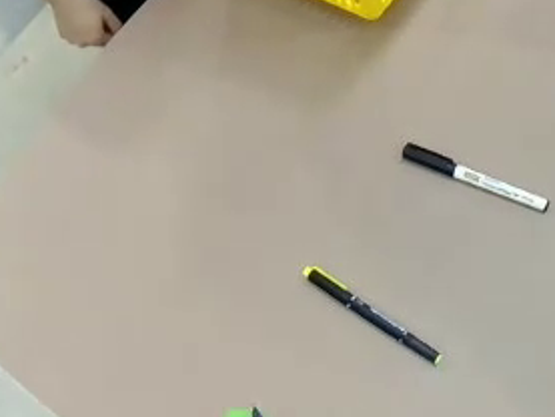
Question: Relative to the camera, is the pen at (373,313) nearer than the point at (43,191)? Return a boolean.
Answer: True

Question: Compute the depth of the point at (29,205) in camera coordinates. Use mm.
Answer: About 688 millimeters from the camera.

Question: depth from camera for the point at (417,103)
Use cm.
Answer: 66.1 centimeters, roughly.

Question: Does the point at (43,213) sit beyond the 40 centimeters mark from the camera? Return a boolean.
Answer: True

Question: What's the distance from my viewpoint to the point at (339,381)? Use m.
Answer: Estimated at 0.569 meters.

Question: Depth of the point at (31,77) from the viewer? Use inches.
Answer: The point at (31,77) sits about 75.8 inches away.

